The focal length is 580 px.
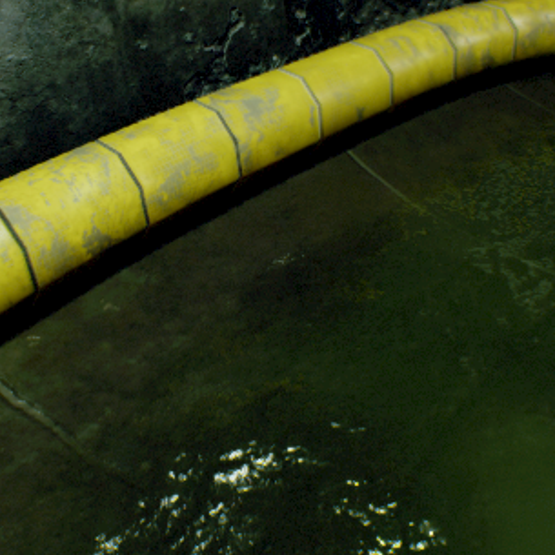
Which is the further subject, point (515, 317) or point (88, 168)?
point (515, 317)

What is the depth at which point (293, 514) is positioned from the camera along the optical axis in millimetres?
1682

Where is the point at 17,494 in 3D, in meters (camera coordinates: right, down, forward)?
(-0.73, 0.59, 1.64)

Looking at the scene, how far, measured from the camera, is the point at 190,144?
7.05 feet

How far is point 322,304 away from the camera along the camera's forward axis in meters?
2.29

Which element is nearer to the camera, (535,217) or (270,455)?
(270,455)

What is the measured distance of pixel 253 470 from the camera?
1779 millimetres

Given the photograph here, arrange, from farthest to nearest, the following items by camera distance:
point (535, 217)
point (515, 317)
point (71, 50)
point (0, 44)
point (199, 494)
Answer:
point (535, 217) > point (515, 317) > point (71, 50) > point (0, 44) > point (199, 494)

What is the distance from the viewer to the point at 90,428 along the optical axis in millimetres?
1813

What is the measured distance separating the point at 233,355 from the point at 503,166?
177 centimetres

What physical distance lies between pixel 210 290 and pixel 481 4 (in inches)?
91.5

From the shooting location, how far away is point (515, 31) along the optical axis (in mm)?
3195

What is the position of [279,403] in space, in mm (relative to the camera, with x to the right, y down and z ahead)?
(-11, 378, 1961)

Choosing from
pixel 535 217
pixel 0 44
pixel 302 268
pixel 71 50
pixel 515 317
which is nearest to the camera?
pixel 0 44

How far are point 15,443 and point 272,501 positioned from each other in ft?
2.47

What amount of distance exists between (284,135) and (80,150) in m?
0.87

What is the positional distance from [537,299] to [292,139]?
109cm

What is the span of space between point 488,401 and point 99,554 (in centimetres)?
129

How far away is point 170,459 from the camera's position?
178 centimetres

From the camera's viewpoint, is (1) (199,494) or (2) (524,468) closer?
(1) (199,494)

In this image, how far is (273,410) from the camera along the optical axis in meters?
1.94

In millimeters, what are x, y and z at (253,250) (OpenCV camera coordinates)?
(-110, -125, 2441)

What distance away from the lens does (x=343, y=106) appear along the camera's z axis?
2.61 metres
